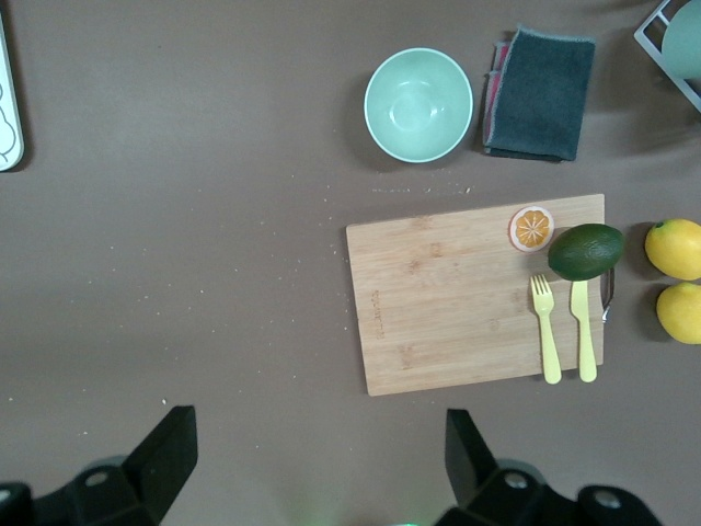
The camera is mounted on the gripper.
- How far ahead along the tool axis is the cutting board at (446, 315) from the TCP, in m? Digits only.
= 0.391
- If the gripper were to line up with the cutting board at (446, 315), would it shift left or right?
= right
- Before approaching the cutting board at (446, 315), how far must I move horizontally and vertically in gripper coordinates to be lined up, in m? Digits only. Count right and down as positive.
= [0.137, 0.052]
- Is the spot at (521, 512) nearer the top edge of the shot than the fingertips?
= no
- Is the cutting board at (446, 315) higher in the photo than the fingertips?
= yes
